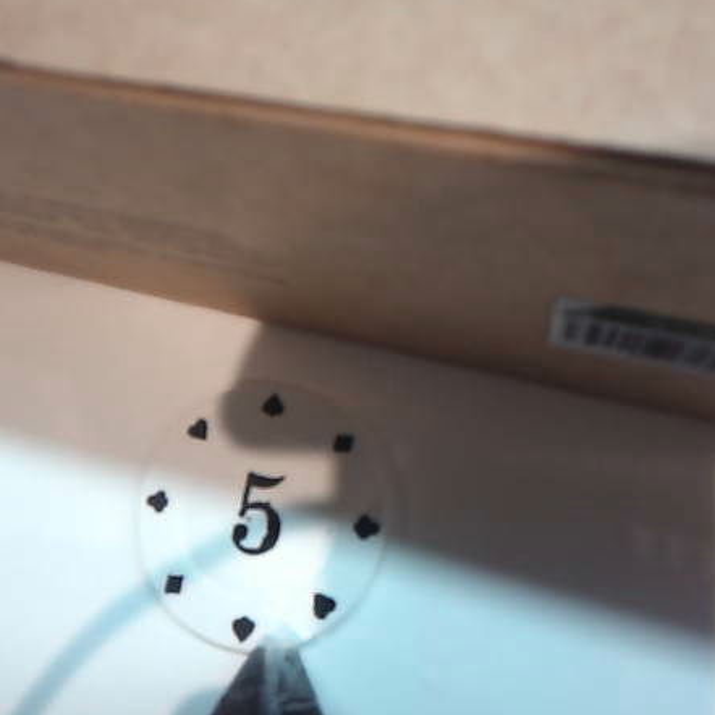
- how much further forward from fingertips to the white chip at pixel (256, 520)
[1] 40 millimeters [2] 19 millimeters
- [2]
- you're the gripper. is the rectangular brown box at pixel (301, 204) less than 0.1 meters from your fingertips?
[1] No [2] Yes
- [2]
